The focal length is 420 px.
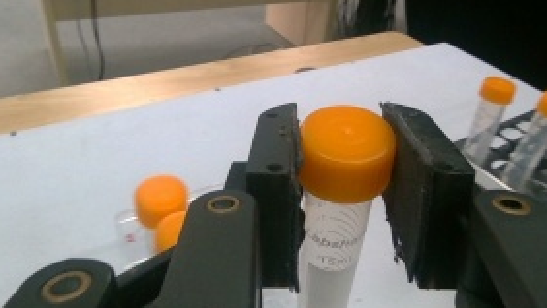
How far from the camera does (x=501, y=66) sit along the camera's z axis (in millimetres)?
1207

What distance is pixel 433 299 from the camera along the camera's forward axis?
0.284m

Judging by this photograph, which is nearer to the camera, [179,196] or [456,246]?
[456,246]

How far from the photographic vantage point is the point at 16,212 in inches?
12.40

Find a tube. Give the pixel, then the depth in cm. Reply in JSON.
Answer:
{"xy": [332, 221], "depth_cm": 10.0}

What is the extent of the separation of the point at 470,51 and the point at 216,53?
1207 millimetres

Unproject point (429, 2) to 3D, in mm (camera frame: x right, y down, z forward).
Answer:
(549, -531, 1424)

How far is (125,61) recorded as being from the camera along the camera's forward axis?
6.341ft

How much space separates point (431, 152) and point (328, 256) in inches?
1.64

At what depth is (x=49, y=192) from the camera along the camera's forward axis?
332 mm

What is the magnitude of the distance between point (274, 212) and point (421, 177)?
0.029 m

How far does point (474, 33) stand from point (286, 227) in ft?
4.615

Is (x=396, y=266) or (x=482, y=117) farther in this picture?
(x=396, y=266)

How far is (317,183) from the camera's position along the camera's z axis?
0.316ft

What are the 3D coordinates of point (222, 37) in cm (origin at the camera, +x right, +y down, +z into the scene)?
(-27.0, -62.2, 224.2)

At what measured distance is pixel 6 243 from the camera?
0.964 ft

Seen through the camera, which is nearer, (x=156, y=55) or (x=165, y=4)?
(x=165, y=4)

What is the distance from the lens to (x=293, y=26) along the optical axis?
208.4 centimetres
